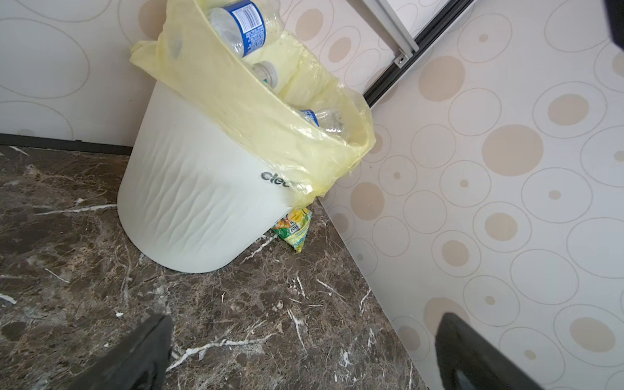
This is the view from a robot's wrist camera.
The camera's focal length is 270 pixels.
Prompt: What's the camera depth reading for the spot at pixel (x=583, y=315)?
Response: 21.3 inches.

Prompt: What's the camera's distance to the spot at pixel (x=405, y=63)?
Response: 27.0 inches from the camera.

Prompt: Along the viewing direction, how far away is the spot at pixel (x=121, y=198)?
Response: I'd estimate 14.3 inches.

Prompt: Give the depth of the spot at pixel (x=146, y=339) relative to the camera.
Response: The depth is 3.2 inches.

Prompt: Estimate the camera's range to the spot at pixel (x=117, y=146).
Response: The camera is 17.6 inches from the spot at pixel (x=117, y=146).

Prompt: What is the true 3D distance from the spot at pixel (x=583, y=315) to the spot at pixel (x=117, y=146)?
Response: Estimated: 35.9 inches.

